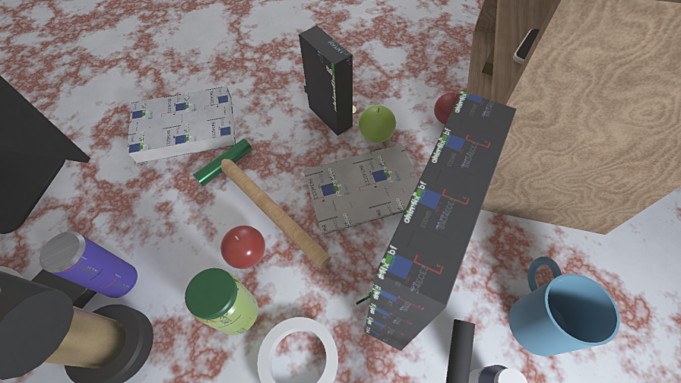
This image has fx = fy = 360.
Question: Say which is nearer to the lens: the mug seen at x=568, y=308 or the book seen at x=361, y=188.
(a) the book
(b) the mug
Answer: b

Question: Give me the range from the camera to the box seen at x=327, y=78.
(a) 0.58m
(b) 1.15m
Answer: a

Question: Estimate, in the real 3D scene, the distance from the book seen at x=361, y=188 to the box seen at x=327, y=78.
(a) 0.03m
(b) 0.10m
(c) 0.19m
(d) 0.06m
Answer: c

